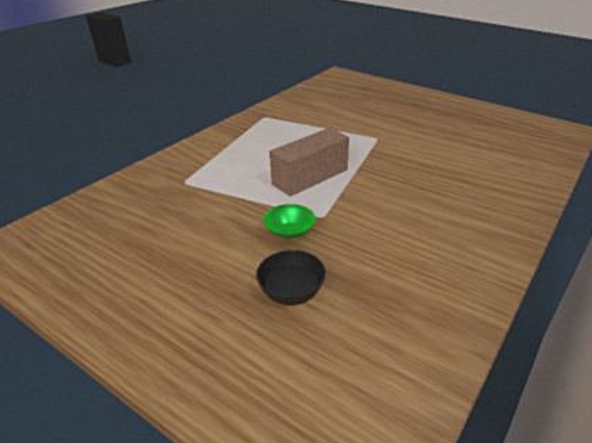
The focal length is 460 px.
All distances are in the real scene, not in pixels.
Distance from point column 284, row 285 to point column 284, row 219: 150 millimeters
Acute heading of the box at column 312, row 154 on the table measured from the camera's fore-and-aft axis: 52 degrees
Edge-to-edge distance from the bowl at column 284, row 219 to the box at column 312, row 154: 62 millimeters
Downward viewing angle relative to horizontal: 36 degrees
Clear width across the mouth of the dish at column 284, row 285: 90 millimeters
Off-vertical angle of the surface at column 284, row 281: 90 degrees
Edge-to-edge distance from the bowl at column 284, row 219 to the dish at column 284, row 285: 32 millimeters
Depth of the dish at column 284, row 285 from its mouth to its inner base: 21 millimeters
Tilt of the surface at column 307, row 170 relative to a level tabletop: 90 degrees
